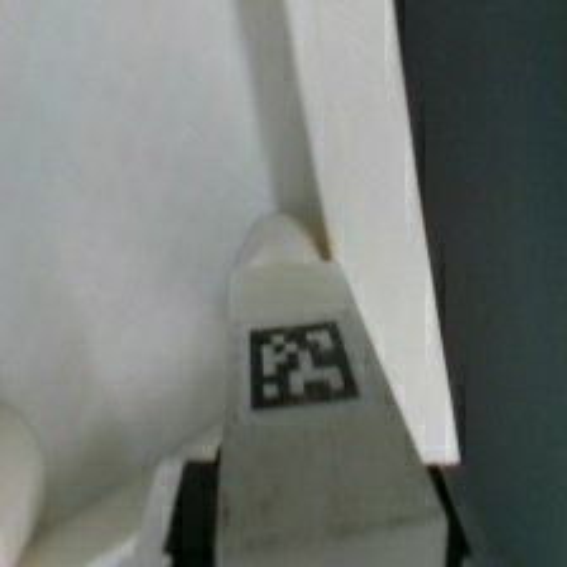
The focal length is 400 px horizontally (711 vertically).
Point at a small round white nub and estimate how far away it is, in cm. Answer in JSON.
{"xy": [277, 239], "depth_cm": 13.7}
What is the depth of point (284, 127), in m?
0.139
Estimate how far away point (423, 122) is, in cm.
14.2
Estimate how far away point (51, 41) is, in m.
0.131
